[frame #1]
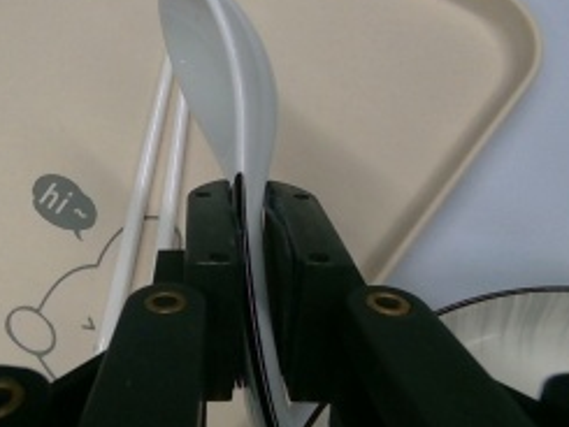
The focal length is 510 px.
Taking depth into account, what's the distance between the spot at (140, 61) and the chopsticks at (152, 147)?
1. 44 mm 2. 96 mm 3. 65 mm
1
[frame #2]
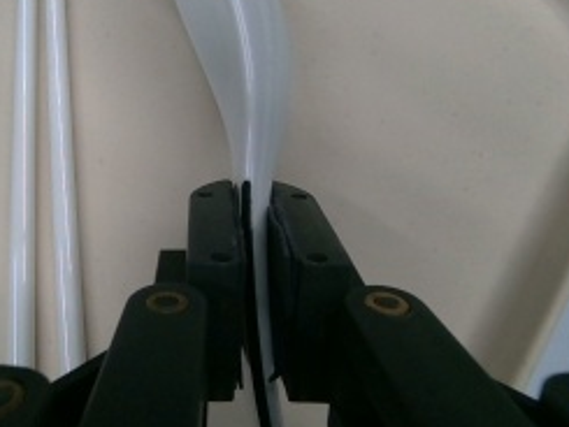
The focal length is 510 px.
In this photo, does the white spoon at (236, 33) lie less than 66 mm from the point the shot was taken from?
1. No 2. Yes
1
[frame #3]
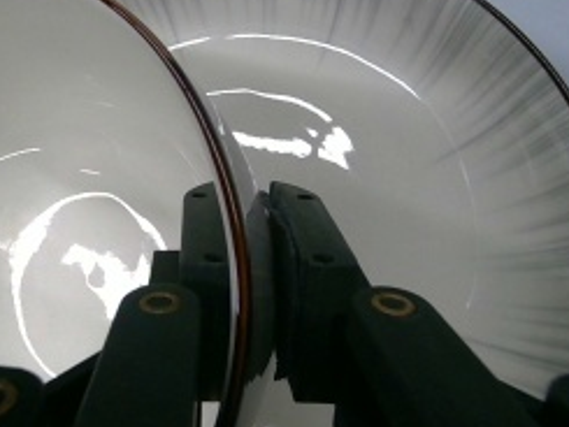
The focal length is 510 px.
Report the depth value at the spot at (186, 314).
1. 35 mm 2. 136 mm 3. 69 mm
3
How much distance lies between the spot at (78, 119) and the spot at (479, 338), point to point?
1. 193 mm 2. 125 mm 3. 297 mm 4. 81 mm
2
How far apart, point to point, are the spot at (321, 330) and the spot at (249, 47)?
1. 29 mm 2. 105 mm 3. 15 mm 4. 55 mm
2
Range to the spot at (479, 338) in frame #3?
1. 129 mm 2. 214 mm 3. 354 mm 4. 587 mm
1
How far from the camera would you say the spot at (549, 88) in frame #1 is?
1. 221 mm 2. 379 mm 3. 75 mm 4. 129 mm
1
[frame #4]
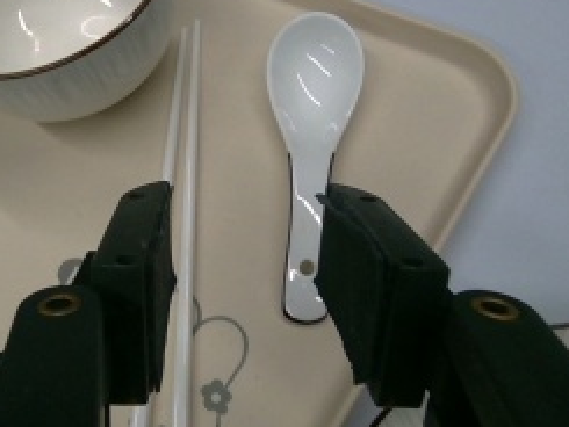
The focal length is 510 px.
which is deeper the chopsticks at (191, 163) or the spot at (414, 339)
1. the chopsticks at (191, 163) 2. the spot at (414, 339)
1
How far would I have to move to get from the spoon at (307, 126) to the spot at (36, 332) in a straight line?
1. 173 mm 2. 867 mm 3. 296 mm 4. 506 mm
1
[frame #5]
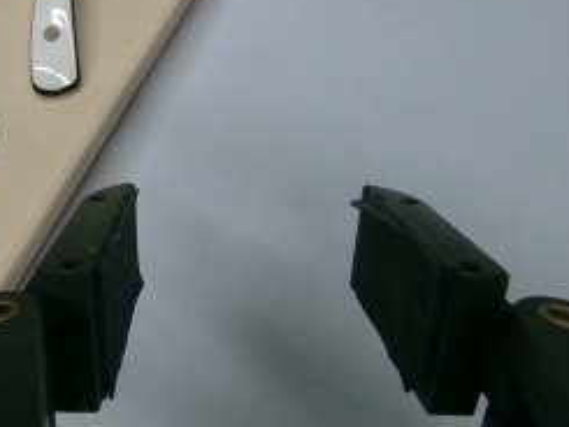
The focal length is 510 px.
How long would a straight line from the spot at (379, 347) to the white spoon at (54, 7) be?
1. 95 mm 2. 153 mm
2
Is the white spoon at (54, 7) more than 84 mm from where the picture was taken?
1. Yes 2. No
1
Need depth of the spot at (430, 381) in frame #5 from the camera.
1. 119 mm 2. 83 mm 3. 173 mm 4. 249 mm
2
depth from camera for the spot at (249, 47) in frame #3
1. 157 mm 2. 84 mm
1
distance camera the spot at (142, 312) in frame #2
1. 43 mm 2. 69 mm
2
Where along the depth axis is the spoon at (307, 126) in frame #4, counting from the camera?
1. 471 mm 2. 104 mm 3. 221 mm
3
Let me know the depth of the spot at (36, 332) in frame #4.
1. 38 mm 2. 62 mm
2
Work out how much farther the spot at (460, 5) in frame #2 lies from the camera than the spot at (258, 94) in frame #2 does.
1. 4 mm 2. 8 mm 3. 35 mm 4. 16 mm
3
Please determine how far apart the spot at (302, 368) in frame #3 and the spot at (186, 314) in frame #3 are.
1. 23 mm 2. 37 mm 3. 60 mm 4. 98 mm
1
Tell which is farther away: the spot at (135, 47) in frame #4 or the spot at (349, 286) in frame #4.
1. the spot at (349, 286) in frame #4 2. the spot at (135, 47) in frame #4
2
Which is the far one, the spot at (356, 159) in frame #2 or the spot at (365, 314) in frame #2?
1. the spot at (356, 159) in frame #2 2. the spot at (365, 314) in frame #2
1
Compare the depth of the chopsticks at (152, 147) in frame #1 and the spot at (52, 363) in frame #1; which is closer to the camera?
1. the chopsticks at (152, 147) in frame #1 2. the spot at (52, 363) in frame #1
2
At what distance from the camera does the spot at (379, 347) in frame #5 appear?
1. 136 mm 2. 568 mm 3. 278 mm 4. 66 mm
1
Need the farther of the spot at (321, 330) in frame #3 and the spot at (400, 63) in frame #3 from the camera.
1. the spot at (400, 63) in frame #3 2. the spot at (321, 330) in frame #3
1
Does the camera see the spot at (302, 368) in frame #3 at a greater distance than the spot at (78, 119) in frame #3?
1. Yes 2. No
2
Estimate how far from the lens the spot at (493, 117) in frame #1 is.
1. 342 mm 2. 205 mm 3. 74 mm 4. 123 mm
2
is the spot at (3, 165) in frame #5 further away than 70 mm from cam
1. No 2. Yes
2
